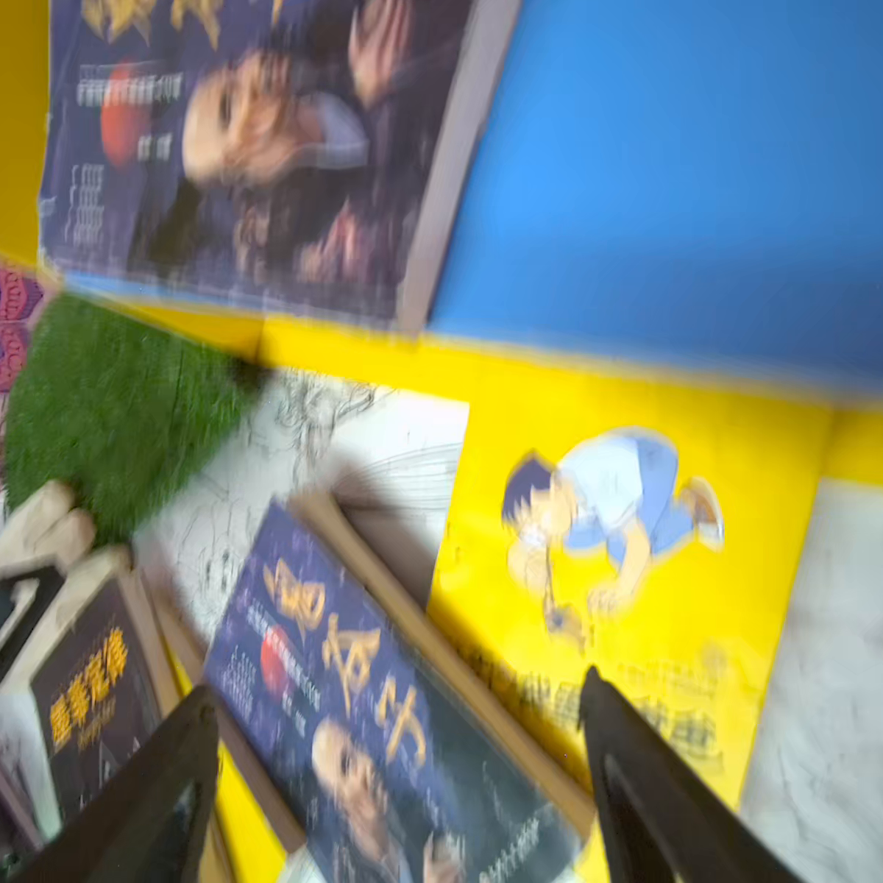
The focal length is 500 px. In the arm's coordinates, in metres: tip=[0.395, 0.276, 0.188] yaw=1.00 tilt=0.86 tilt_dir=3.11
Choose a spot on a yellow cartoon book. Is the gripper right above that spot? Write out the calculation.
Yellow cartoon book: pixel (623, 547)
Where the gripper would land: (566, 623)
Offset right in the picture ≈ 0.029 m
Offset up in the picture ≈ 0.031 m
Picture right, in the arm's axes = (cos(yaw), sin(yaw)) = (cos(1.00), sin(1.00)) = (0.540, 0.841)
Picture up, in the arm's axes = (-sin(yaw), cos(yaw)) = (-0.841, 0.540)
Move = offset right × picture right + offset up × picture up = 0.029 × (0.540, 0.841) + 0.031 × (-0.841, 0.540) = (-0.010, 0.041) m
Goal = tip + move = (0.395, 0.276) + (-0.010, 0.041) = (0.385, 0.317) m
Distance to move = √((-0.010)² + 0.041²) = 0.042 m
Lined up (within 0.02 m)? 0.042 ≥ 0.02, so no
